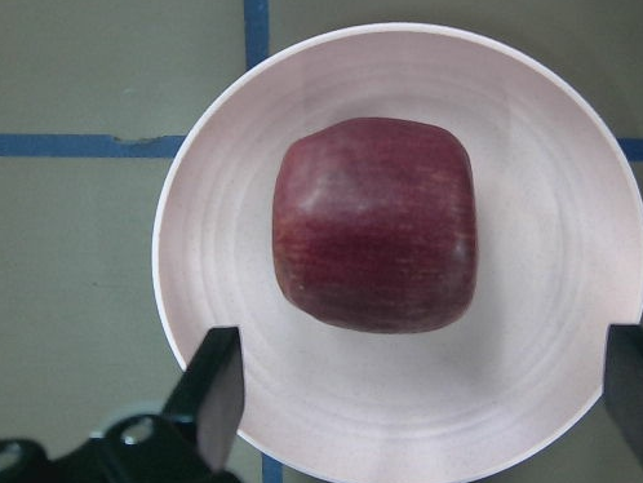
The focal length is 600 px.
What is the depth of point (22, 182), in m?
0.27
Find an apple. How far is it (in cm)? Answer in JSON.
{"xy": [375, 218], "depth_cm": 17.9}
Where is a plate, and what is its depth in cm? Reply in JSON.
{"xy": [440, 408], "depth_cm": 27.6}
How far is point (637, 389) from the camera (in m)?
0.13
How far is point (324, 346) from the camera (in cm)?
27.4
